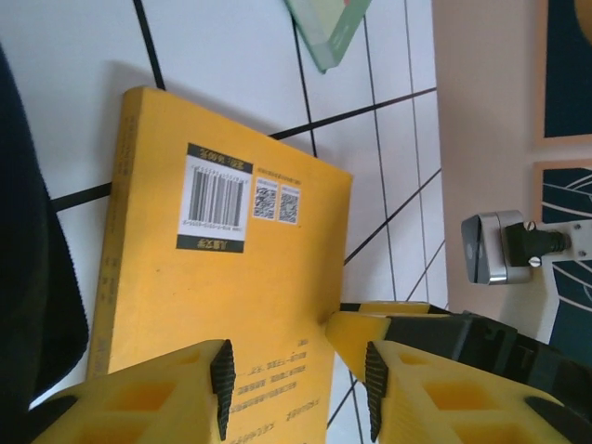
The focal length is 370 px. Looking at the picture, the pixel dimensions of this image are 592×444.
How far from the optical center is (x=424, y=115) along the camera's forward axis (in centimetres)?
40.9

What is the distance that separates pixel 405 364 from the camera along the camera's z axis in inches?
3.01

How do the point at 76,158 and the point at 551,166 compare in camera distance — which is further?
the point at 551,166

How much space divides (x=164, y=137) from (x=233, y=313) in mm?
76

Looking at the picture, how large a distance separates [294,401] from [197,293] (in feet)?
0.310

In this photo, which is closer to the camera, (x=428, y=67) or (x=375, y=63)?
(x=375, y=63)

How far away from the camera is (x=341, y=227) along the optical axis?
22.5 cm

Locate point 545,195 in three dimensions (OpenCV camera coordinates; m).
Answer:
(0.333, -0.035, 0.487)

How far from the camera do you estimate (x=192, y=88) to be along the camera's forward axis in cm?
15.0

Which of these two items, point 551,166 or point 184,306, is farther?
point 551,166

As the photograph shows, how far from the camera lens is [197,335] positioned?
0.139m

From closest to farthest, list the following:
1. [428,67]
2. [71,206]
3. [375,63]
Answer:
[71,206], [375,63], [428,67]

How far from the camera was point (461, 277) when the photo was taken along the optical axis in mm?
574

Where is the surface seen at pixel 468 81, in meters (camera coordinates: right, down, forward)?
(0.227, -0.185, 0.482)

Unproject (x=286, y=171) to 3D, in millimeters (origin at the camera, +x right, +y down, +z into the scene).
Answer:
(-5, -24, 179)

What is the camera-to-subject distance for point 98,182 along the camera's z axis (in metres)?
0.121

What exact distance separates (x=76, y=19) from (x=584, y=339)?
2.232ft

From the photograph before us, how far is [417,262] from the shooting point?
1.346 ft

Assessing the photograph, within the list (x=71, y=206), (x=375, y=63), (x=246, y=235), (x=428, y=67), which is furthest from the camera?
(x=428, y=67)

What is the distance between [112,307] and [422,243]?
0.368 m

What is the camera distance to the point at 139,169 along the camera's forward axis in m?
0.117

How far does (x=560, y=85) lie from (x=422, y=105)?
19.0cm
